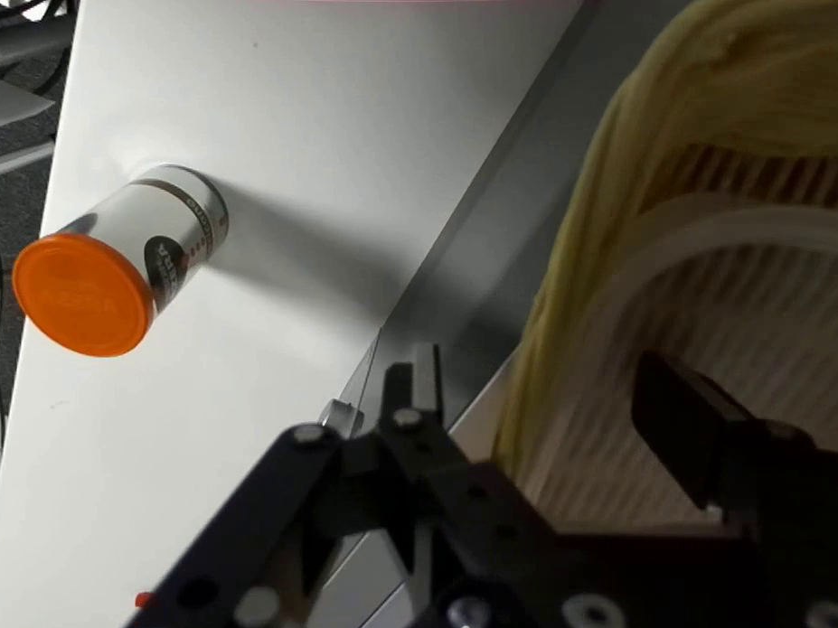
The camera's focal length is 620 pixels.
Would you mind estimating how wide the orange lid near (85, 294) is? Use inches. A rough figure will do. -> 3
